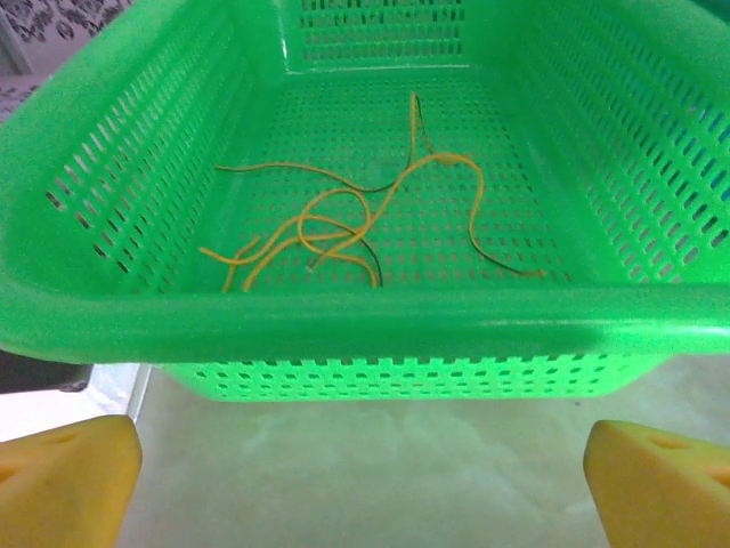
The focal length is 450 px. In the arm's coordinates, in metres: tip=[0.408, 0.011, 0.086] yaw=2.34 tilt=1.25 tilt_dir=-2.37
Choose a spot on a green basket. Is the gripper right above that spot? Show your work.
Green basket: at (589, 107)
Spot straight below the gripper: (363, 545)
Error right in the image ≈ 0.128 m
Error up in the image ≈ 0.204 m
Image right, in the arm's axes = (cos(yaw), sin(yaw)) = (cos(2.34), sin(2.34)) = (-0.696, 0.718)
Image up, in the arm's axes = (-sin(yaw), cos(yaw)) = (-0.718, -0.696)
Move = error right × image right + error up × image up = 0.128 × (-0.696, 0.718) + 0.204 × (-0.718, -0.696) = (-0.236, -0.050) m
New position = tip + move = (0.408, 0.011) + (-0.236, -0.050) = (0.172, -0.039) m
Distance to move = √((-0.236)² + (-0.050)²) = 0.241 m
Lined up (within 0.02 m)? 0.241 ≥ 0.02, so no
